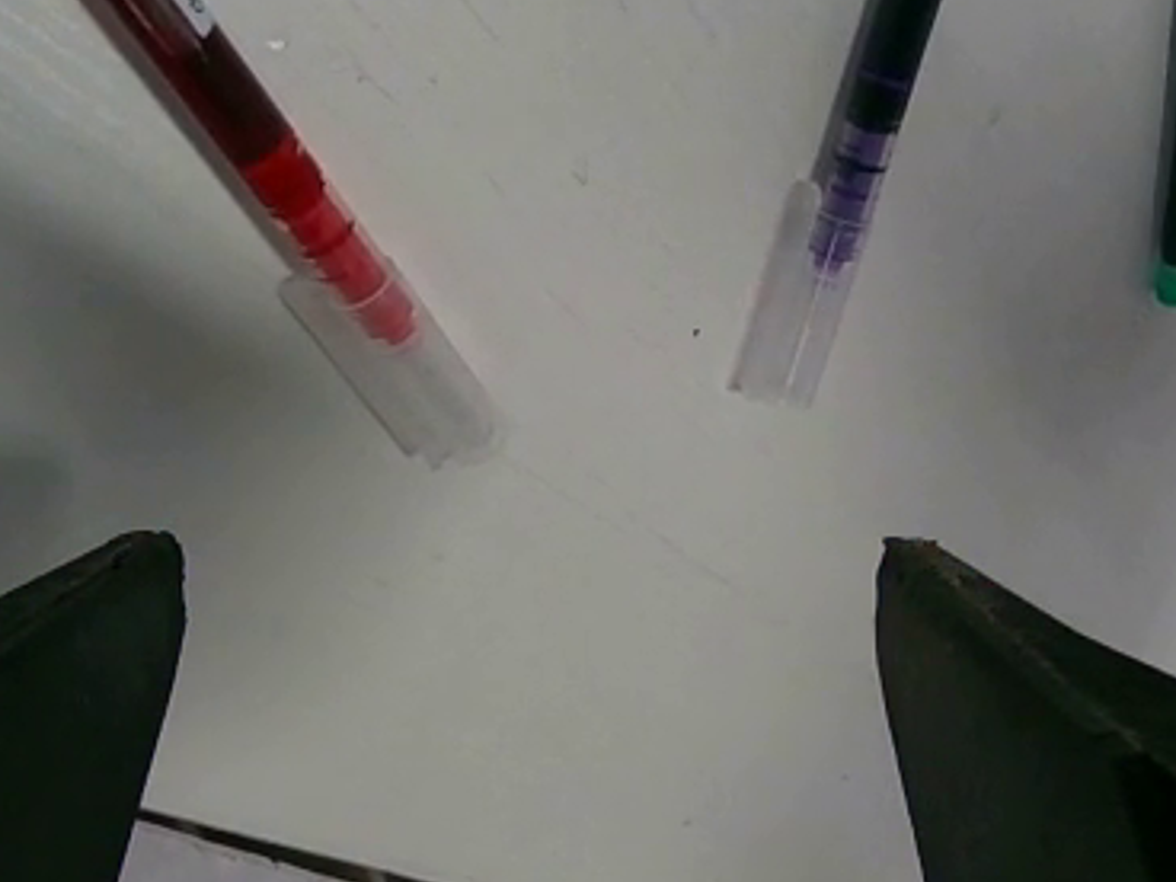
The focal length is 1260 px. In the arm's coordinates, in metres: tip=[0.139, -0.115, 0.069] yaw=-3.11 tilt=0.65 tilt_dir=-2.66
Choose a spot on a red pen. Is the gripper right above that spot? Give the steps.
Red pen: at (359, 311)
Spot straight below the gripper: (310, 343)
Gap right in the image ≈ 0.005 m
Gap up in the image ≈ 0.007 m
Image right, in the arm's axes = (cos(yaw), sin(yaw)) = (cos(-3.11), sin(-3.11)) = (-1.000, -0.032)
Image up, in the arm's axes = (-sin(yaw), cos(yaw)) = (0.032, -1.000)
Move = gap right * image right + gap up * image up = 0.005 * (-1.000, -0.032) + 0.007 * (0.032, -1.000) = (-0.005, -0.007) m
Goal = tip + move = (0.139, -0.115) + (-0.005, -0.007) = (0.134, -0.122) m
Length of the move = sqrt((-0.005)^2 + (-0.007)^2) = 0.009 m
Lined up (within 0.02 m)? 0.009 < 0.02, so yes
